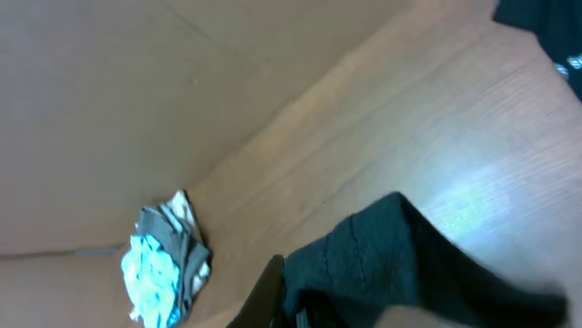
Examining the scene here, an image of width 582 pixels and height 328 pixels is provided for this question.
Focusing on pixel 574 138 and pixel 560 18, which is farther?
pixel 560 18

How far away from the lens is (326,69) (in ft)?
2.263

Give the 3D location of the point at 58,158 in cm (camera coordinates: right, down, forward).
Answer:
(-48.7, -0.8, 61.9)

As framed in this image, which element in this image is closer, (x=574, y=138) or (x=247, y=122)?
(x=574, y=138)

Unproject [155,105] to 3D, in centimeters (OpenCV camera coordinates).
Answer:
(-27.1, -11.7, 59.8)

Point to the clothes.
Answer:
(400,260)

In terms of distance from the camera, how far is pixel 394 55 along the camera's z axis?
1.982ft

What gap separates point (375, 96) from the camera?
60.7cm

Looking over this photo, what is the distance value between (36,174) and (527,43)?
0.967m

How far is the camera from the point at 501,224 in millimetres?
429

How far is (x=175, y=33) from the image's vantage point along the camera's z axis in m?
0.490

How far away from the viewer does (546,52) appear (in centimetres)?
44.7

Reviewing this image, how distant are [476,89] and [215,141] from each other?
58.0cm

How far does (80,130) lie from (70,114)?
0.048m

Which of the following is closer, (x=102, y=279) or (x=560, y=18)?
(x=560, y=18)

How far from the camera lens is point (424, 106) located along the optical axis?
54.1 cm

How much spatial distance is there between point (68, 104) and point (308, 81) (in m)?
0.487

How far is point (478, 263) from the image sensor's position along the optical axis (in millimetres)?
433
